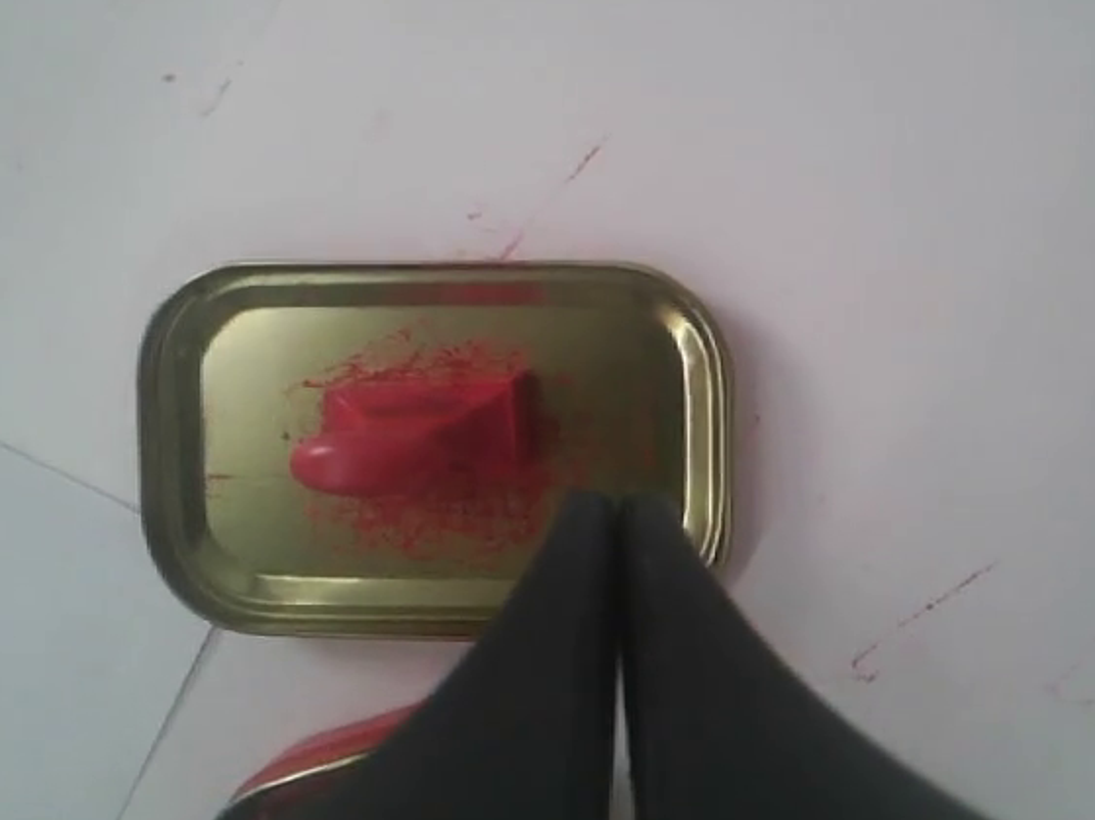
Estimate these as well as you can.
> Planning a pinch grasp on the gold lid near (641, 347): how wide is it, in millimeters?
86 millimeters
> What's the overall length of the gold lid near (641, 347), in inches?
5.5 inches
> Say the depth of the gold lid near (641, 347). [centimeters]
21.6 centimeters
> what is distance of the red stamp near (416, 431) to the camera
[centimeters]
22.1 centimeters
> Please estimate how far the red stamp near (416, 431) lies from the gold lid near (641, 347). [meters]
0.055 meters
